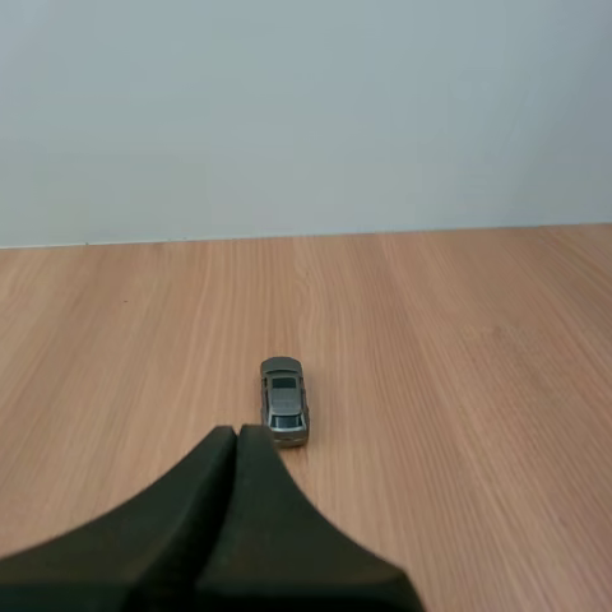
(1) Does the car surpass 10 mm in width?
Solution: yes
